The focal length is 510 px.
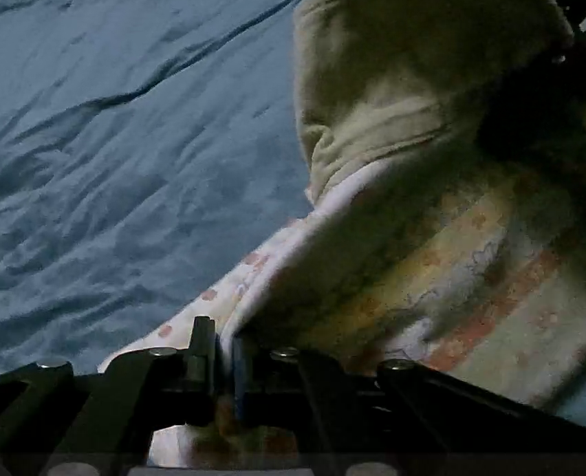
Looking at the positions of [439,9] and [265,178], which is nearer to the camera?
[439,9]

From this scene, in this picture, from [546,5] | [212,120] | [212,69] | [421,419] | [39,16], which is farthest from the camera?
[39,16]

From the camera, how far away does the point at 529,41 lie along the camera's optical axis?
15.0 centimetres

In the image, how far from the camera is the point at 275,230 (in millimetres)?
351

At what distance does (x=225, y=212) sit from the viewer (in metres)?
0.381

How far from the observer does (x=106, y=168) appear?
0.471 m

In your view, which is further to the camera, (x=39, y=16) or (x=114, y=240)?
(x=39, y=16)

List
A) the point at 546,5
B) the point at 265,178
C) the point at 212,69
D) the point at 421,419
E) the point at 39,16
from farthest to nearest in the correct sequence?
1. the point at 39,16
2. the point at 212,69
3. the point at 265,178
4. the point at 546,5
5. the point at 421,419

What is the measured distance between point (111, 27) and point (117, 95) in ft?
0.935

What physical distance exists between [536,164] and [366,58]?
0.320ft

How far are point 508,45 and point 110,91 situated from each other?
54.8 centimetres

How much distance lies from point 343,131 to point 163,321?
21.4cm

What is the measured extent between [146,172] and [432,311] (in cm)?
34.6

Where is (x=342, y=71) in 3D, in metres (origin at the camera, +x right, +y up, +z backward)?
(0.016, 0.051, -0.152)

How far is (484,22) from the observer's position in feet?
0.471

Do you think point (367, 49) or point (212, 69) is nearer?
point (367, 49)

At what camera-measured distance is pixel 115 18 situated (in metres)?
0.804

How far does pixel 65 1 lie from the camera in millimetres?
1029

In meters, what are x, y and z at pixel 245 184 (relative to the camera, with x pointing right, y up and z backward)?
(-0.037, 0.042, -0.393)

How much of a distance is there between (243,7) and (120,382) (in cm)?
68.9

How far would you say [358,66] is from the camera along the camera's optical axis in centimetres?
15.1

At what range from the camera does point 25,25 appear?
0.982 metres

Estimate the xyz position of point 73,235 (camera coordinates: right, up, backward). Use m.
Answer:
(-0.190, 0.001, -0.417)
